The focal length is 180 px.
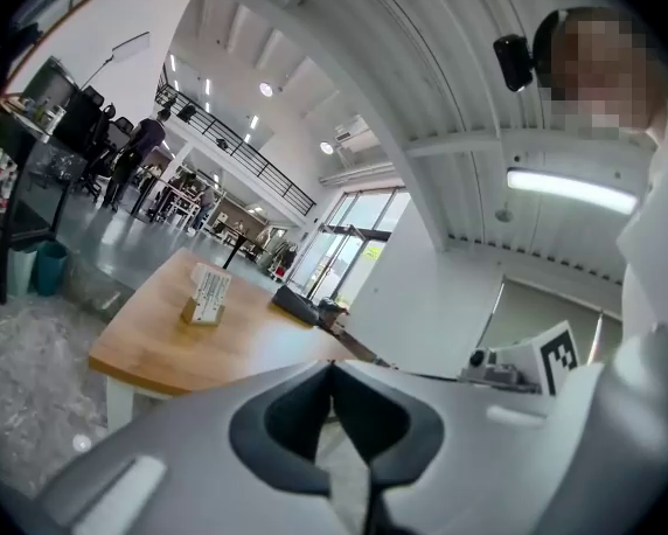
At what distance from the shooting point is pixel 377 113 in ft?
4.559

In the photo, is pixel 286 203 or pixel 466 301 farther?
pixel 286 203

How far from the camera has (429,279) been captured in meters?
2.994

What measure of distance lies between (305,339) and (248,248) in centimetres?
672.3

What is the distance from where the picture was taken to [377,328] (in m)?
3.208

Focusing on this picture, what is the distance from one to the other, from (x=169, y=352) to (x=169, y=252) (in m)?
2.715

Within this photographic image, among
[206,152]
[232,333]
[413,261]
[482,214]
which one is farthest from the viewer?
[206,152]

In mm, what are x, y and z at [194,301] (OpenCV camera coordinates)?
(-342, 83, 359)

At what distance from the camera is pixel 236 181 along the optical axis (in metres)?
5.744

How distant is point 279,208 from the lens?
6478 millimetres

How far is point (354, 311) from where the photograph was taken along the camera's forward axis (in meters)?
3.724

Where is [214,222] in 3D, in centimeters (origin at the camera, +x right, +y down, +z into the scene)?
(-461.1, -178.0, 593.2)

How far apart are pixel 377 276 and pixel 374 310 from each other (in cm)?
74.9

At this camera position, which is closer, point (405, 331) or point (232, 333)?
point (232, 333)

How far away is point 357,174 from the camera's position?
5.732m

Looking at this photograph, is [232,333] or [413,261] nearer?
[232,333]

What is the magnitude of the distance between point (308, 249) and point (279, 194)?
2.520m

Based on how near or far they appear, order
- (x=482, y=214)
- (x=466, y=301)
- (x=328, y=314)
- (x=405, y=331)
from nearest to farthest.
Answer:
1. (x=482, y=214)
2. (x=466, y=301)
3. (x=405, y=331)
4. (x=328, y=314)

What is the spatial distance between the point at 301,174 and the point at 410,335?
6.820m

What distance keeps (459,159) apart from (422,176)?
51.6 cm

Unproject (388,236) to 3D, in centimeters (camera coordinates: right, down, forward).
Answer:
(139.4, -79.8, 442.5)

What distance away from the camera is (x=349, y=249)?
5115 mm

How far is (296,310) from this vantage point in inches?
41.76
